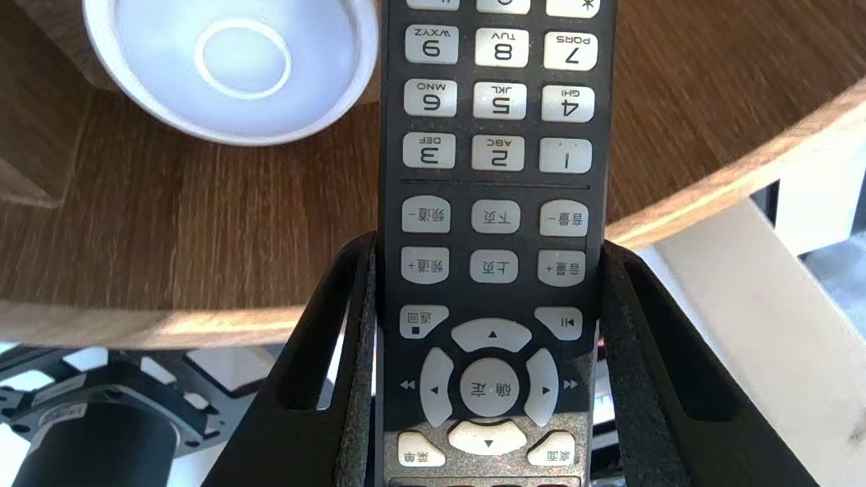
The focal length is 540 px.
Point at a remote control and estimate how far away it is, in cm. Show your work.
Pixel: (497, 34)
Edge pixels: (378, 258), (597, 262)
Size in pixels = √((597 - 378)² + (262 - 258)²) = 219 px
Physical size ≈ 4.5 cm
Depth = focal length × physical size / size in pixels = 540 × 4.5 / 219 = 11.1 cm
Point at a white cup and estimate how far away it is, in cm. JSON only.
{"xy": [238, 47], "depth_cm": 15.0}
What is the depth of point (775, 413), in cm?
16.8
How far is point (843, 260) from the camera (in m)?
0.624
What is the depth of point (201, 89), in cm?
15.8
